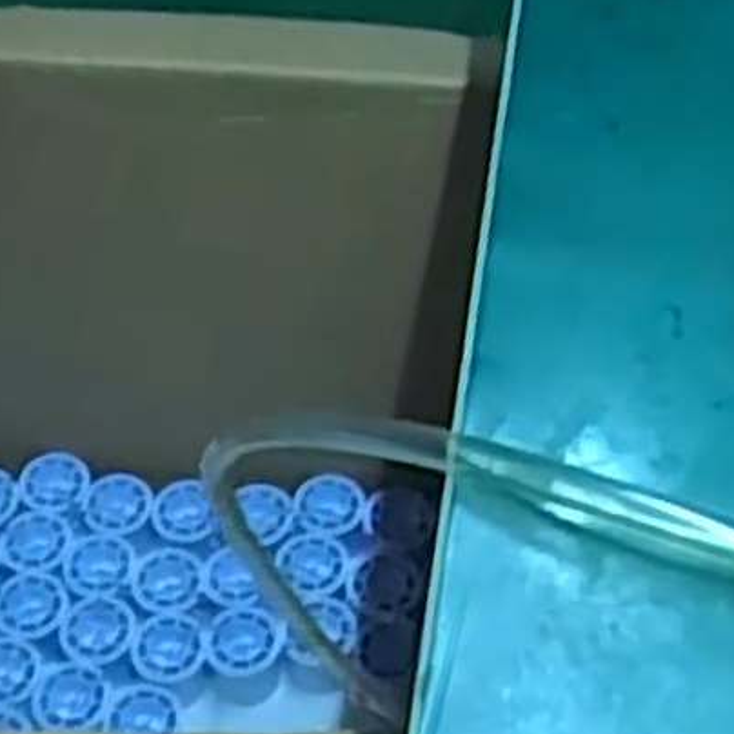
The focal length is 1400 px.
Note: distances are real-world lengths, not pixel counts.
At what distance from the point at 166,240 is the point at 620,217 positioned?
641mm

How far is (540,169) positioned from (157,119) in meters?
0.563

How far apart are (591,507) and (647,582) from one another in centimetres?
1.7

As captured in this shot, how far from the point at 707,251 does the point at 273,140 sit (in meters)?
0.579

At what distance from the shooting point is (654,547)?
27.0 cm

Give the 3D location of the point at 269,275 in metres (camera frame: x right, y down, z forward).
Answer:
(-0.067, -0.063, 0.952)

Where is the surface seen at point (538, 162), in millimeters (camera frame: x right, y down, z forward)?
(42, -51, 348)

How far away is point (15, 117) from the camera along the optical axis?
883 millimetres

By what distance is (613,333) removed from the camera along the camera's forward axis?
31.1 cm

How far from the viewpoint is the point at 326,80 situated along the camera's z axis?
0.851m

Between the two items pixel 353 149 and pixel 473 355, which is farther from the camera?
pixel 353 149

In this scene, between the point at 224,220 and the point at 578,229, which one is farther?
the point at 224,220

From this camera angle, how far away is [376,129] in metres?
0.866

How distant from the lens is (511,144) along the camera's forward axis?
0.351 meters

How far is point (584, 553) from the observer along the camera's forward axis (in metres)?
0.274

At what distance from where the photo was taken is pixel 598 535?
27.3 cm

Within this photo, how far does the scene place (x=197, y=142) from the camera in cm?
88.1

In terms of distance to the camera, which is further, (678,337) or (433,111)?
(433,111)

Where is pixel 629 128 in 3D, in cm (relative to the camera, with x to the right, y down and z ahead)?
(6.5, -6.0, 35.2)

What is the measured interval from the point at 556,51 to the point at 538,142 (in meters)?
0.030

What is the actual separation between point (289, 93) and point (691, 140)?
0.541 meters

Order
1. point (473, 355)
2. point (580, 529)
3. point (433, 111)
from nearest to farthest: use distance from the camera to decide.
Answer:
1. point (580, 529)
2. point (473, 355)
3. point (433, 111)

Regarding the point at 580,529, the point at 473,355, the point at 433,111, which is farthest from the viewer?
the point at 433,111
